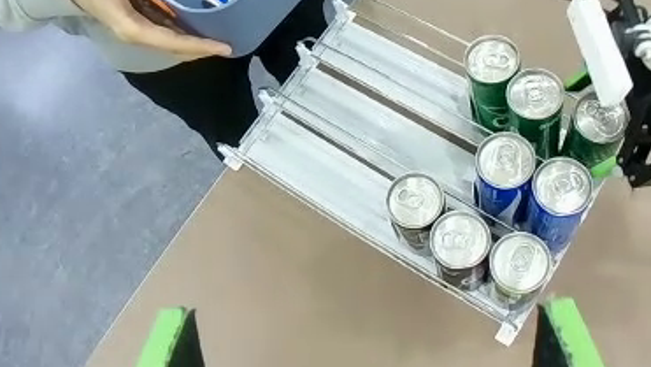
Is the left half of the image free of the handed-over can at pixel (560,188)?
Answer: yes
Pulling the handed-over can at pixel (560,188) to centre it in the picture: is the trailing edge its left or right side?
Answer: right
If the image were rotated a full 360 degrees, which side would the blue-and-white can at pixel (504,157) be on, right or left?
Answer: right
